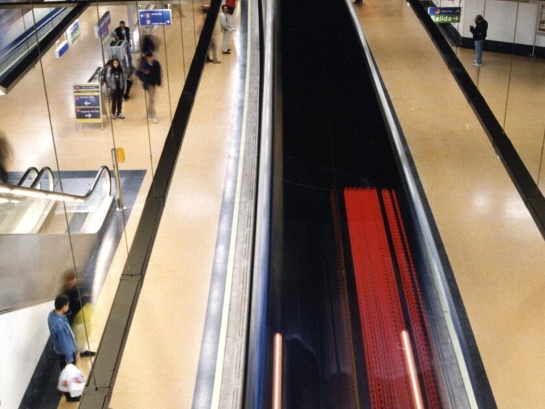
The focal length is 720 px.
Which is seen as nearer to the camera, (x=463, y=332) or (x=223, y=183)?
(x=463, y=332)

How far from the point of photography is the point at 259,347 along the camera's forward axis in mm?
7177

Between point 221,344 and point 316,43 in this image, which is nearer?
point 221,344

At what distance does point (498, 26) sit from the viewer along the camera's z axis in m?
15.9

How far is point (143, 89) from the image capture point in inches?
489

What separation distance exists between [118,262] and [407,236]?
3521mm

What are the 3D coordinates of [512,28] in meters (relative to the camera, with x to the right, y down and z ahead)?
(5.37, -3.92, 15.72)

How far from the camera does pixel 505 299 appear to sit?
793cm

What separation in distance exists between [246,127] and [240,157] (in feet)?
3.74

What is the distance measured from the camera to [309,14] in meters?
18.0

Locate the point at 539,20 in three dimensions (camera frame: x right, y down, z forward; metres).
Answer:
(5.79, -3.99, 15.20)

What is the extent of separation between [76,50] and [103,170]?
5.87ft

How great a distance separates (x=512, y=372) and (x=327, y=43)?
35.4 feet

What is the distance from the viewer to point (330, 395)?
642cm

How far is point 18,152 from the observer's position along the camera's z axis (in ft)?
19.1

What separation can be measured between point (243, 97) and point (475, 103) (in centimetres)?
841

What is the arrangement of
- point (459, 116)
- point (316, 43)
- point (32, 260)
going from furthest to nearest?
point (316, 43) → point (459, 116) → point (32, 260)

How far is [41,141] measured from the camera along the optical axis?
23.7ft

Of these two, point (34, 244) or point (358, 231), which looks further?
point (358, 231)

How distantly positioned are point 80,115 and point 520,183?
24.6ft

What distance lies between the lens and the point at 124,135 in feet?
38.8

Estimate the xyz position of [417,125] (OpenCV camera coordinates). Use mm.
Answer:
(2536, -1386, 12490)

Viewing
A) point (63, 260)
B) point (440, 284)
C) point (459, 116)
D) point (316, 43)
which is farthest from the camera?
point (316, 43)
